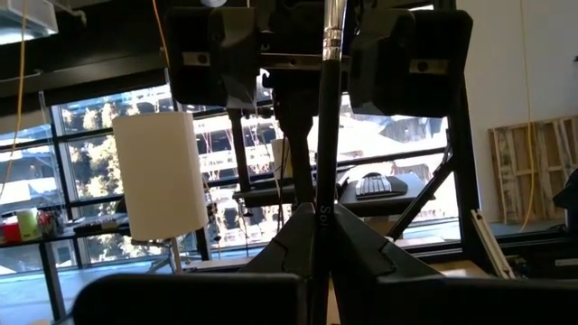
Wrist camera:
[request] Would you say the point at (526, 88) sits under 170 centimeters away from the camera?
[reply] No
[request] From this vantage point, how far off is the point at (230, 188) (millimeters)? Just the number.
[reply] 3191
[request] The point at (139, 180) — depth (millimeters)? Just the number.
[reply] 568
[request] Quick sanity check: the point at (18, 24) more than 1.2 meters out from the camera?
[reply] Yes
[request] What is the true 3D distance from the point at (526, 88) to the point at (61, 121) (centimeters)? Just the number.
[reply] 490.6
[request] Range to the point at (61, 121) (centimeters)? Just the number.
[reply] 333.7
